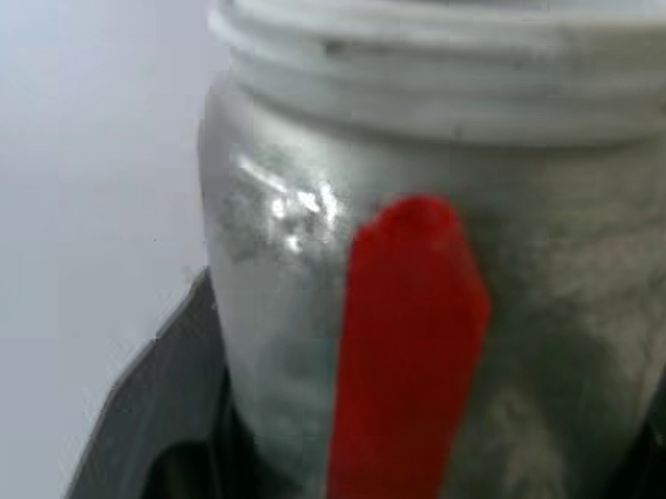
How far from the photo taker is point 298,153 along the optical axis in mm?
55

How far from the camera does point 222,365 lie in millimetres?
64

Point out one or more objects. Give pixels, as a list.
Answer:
- lidless jar [451, 234]

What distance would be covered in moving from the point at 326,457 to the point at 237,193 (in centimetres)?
2.6

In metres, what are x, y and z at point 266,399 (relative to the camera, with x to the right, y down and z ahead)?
(-0.006, 0.014, 0.058)

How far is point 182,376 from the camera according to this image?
62mm

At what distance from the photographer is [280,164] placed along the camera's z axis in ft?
0.183

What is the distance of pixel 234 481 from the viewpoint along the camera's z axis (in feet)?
0.208

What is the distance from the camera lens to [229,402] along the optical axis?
0.205 feet

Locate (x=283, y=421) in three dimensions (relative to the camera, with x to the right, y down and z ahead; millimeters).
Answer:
(-5, 16, 58)

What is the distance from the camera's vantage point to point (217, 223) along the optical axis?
5.9cm

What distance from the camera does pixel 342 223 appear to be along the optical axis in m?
0.054
